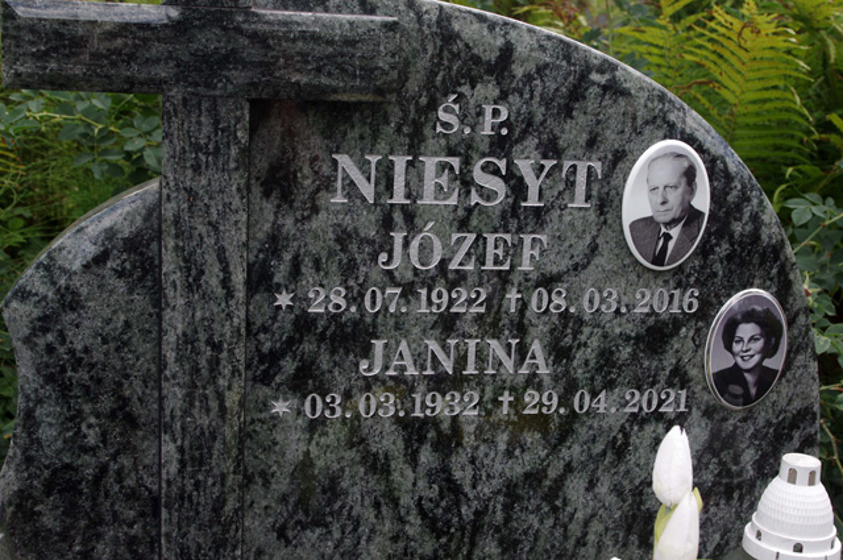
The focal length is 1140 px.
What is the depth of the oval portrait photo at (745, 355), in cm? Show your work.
Endpoints: (746, 289), (745, 407)
True size ≈ 11.5 cm
Size in the image = sqrt((746 - 745)^2 + (407 - 289)^2) = 118 px
Distance = focal length * true size / size in the image = 1140 * 11.5 / 118 = 111.1 cm
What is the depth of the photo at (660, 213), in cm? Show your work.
Endpoints: (665, 140), (665, 269)
True size ≈ 12.0 cm
Size in the image = 269 - 140 = 129 px
Distance = focal length * true size / size in the image = 1140 * 12.0 / 129 = 106.0 cm
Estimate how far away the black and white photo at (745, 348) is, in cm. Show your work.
Endpoints: (745, 289), (745, 407)
True size ≈ 11.5 cm
Size in the image = 407 - 289 = 118 px
Distance = focal length * true size / size in the image = 1140 * 11.5 / 118 = 111.1 cm
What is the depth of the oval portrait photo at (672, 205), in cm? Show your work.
Endpoints: (666, 139), (666, 270)
True size ≈ 12.1 cm
Size in the image = 270 - 139 = 131 px
Distance = focal length * true size / size in the image = 1140 * 12.1 / 131 = 105.3 cm
